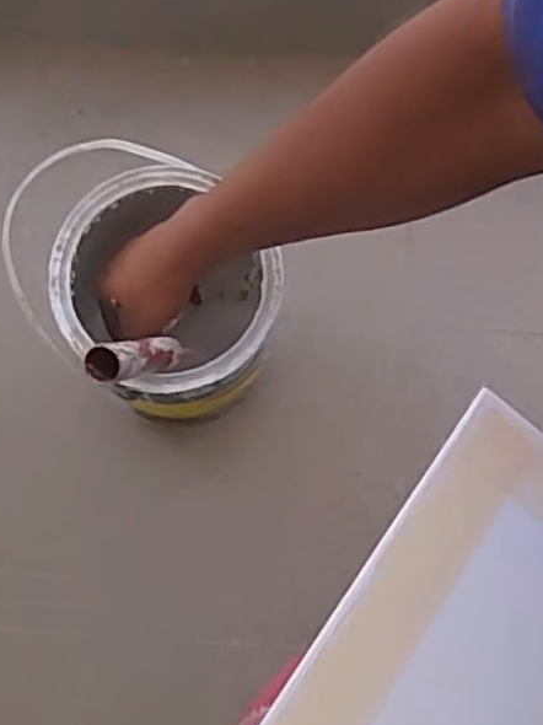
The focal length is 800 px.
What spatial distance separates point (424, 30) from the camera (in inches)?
14.95

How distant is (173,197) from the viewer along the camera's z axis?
59.5 cm

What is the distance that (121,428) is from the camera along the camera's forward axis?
73.9 cm

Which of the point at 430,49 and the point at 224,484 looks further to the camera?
the point at 224,484

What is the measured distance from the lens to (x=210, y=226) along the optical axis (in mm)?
510

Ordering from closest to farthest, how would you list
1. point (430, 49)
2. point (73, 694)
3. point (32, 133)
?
point (430, 49)
point (73, 694)
point (32, 133)

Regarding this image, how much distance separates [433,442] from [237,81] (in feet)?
1.345

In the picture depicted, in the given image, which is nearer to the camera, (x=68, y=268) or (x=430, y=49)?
(x=430, y=49)

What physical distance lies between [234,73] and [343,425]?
0.371 meters

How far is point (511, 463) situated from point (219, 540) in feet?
1.637

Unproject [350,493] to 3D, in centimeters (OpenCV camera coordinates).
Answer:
(7.3, 12.2, 74.8)

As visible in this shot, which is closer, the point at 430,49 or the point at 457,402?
the point at 430,49

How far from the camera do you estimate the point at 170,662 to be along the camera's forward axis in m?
0.701

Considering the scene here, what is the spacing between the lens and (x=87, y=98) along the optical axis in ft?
2.619

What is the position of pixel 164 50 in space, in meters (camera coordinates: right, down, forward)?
(-0.108, -0.308, 0.806)

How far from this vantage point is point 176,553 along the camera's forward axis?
724mm

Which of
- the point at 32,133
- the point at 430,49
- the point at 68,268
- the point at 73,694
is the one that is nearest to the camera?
the point at 430,49

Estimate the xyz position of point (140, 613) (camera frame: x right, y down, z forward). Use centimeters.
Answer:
(-11.9, 22.7, 71.0)

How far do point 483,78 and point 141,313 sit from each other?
0.294 metres

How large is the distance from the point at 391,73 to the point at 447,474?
221 mm

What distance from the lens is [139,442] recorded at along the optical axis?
73.8cm

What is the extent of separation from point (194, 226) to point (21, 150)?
0.328 m

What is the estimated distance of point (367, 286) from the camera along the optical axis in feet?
2.586
